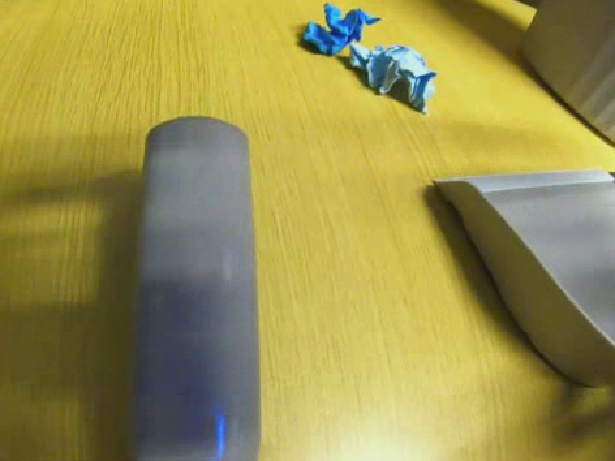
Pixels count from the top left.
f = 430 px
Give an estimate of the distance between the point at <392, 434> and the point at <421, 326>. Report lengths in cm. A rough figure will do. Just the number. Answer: 5
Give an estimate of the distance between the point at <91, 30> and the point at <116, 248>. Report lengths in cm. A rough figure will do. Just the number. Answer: 21
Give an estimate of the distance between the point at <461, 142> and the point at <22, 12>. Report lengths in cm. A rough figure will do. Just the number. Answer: 37
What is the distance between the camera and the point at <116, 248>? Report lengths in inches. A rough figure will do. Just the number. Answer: 6
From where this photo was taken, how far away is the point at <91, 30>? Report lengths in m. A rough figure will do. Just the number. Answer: 0.25
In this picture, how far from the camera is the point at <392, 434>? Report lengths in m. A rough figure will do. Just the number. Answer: 0.15
